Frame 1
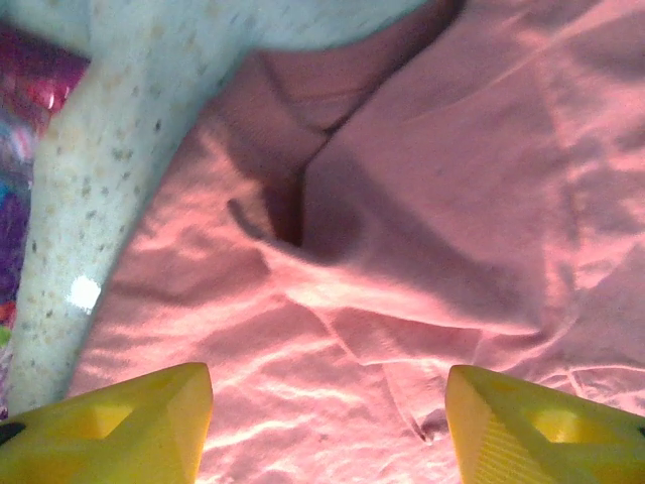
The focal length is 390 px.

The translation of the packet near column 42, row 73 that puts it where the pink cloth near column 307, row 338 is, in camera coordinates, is 0.064 metres to the right, 0.086 metres down and 0.082 metres forward.
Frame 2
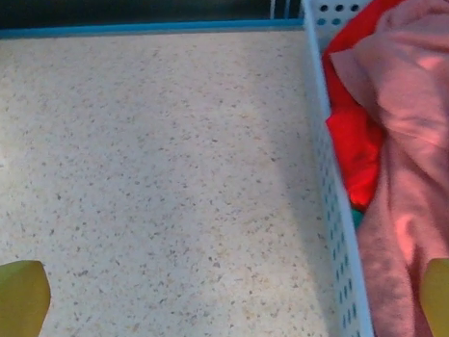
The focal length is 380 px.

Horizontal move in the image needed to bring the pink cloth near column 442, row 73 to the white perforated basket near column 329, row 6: left.
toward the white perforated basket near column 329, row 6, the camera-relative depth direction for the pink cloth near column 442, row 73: farther
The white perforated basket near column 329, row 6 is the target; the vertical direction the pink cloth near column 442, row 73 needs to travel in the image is up.
